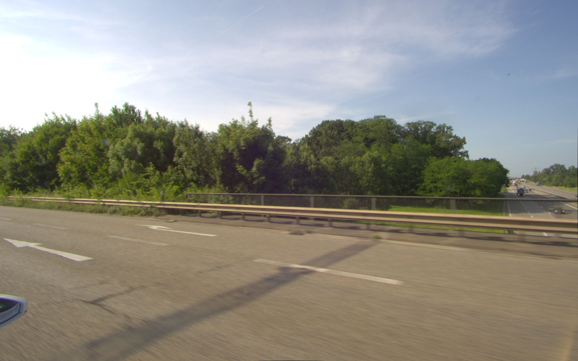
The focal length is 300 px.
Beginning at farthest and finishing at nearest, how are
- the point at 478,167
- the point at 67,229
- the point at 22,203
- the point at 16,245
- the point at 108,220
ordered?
the point at 478,167 → the point at 22,203 → the point at 108,220 → the point at 67,229 → the point at 16,245

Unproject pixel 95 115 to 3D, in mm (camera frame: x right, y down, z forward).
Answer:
(-18108, -6382, 27650)

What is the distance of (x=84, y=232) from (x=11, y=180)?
2725 cm

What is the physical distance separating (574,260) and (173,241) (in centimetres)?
955

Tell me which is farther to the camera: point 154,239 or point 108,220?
point 108,220

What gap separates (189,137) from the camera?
1971 cm

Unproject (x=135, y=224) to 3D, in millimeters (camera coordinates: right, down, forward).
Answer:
(-6310, 1512, 12131)

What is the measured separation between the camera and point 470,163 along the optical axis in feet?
256

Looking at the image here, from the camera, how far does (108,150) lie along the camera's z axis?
76.9 feet

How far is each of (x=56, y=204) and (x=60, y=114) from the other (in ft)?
47.6

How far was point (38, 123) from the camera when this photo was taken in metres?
29.1

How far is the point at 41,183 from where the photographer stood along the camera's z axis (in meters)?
33.3

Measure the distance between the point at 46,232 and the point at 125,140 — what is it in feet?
43.0

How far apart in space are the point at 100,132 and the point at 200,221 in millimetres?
18764

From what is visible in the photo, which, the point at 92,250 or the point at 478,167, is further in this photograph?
the point at 478,167

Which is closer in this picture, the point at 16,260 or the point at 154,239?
the point at 16,260

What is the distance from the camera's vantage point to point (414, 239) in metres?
8.24

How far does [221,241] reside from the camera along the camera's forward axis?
822 cm

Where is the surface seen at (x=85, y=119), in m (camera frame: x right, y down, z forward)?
(-17.90, -5.60, 25.92)

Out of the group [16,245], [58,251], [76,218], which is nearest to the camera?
[58,251]

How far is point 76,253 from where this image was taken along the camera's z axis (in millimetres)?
6742

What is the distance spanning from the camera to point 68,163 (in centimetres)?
2562

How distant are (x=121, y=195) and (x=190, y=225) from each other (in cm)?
971
